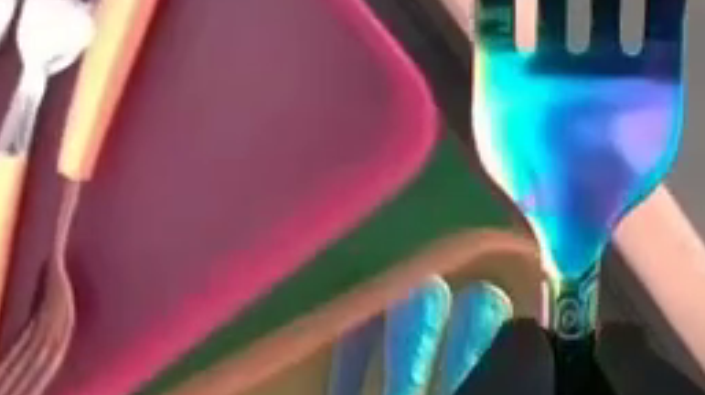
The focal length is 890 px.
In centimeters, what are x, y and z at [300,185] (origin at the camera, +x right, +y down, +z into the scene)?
(-1.6, -0.4, 29.2)

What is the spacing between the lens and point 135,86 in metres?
0.291

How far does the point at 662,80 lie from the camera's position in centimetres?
9.8

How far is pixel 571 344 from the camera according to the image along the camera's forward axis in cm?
9.4

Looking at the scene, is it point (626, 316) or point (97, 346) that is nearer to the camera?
point (626, 316)

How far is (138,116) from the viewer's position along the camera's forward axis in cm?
29.2

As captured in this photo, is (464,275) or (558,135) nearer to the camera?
(558,135)

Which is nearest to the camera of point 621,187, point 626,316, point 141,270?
point 621,187

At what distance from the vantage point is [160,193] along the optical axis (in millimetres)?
296

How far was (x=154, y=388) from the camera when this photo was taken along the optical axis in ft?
1.000

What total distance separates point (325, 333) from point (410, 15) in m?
0.106

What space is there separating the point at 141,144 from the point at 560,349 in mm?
221

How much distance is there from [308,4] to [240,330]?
0.107m

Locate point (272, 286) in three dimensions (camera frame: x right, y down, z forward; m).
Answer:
(-0.024, 0.029, 0.293)

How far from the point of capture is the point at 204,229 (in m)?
0.297

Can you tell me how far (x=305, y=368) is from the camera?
0.990 feet

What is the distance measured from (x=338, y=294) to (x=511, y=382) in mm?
212

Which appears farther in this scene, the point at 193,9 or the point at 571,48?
the point at 193,9

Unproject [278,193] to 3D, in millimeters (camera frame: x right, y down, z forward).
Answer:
(-23, -1, 294)

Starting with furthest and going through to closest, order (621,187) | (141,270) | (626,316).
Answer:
(141,270) > (626,316) > (621,187)

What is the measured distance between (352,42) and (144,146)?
0.073 metres

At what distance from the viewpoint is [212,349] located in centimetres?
30.3

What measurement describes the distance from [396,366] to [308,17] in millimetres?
115
